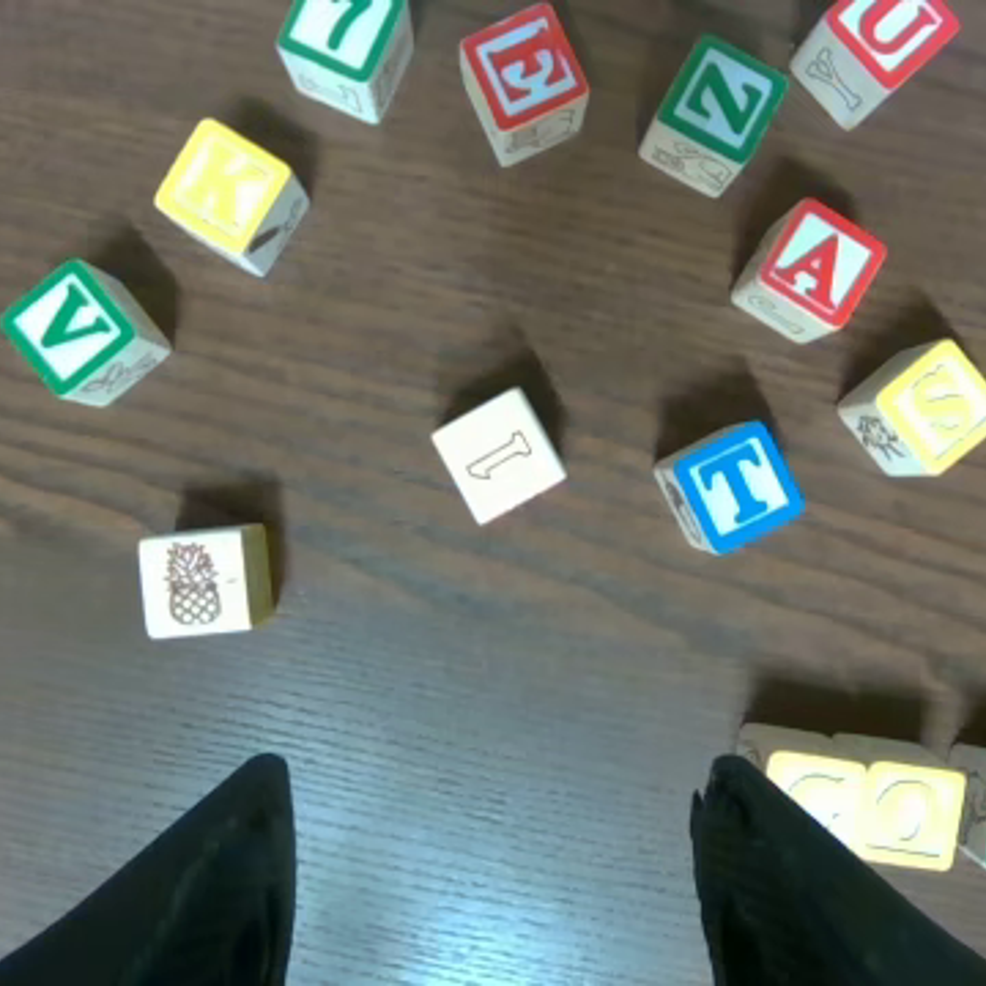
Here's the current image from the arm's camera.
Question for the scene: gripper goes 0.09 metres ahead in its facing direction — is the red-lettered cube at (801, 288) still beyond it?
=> yes
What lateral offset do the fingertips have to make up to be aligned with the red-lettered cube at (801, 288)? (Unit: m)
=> About 0.092 metres right, I think.
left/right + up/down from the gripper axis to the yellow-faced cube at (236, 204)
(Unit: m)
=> The in-plane displacement from the gripper axis to the yellow-faced cube at (236, 204) amounts to 0.072 metres left and 0.035 metres up.
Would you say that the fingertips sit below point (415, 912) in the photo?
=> No.
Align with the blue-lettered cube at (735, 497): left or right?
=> Going by the photo, right.
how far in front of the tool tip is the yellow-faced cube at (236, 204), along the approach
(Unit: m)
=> Around 0.195 metres to go.
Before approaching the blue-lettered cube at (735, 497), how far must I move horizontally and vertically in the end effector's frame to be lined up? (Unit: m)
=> It's 0.073 metres right and 0.043 metres down in the gripper's frame.
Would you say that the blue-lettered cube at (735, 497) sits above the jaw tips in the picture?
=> Yes.
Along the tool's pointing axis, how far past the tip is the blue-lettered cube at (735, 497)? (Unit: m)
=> The blue-lettered cube at (735, 497): 0.162 metres.
